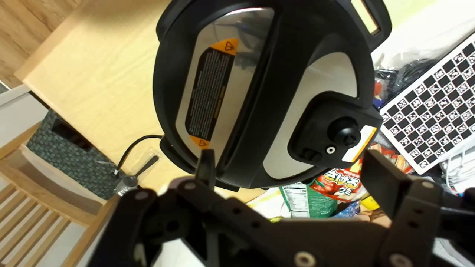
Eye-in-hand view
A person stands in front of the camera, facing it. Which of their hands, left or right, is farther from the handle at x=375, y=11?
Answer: right
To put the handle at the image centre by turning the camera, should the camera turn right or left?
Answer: right
